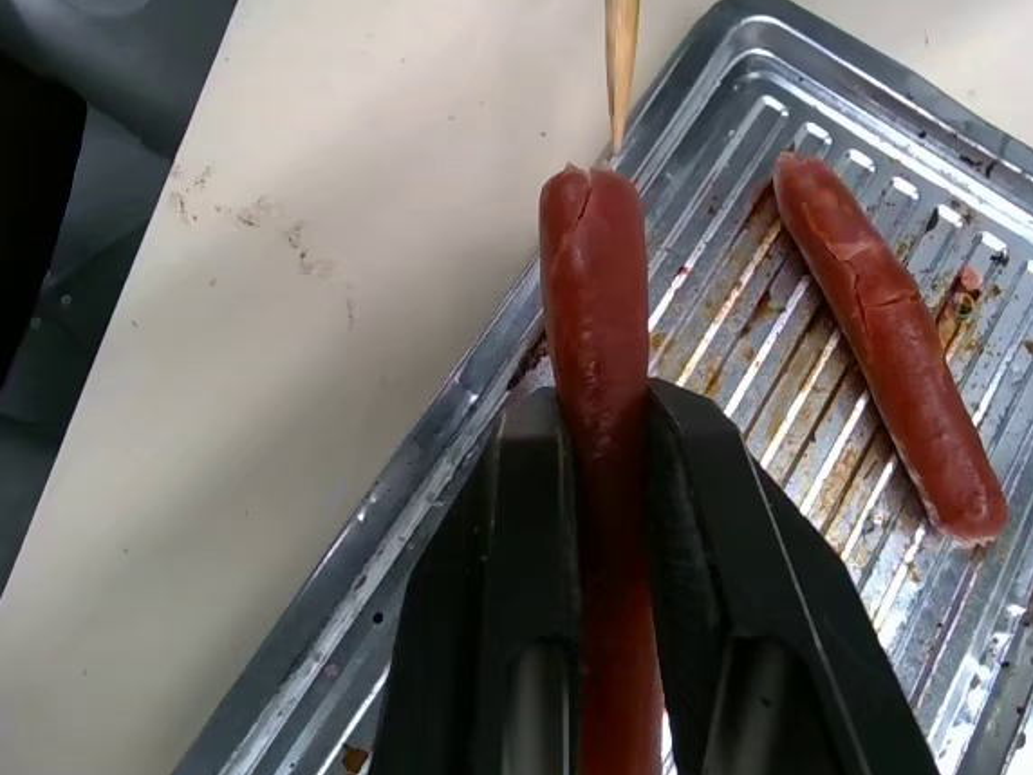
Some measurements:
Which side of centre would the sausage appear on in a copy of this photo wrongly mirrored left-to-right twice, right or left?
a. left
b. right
b
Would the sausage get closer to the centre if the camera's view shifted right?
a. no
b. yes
b
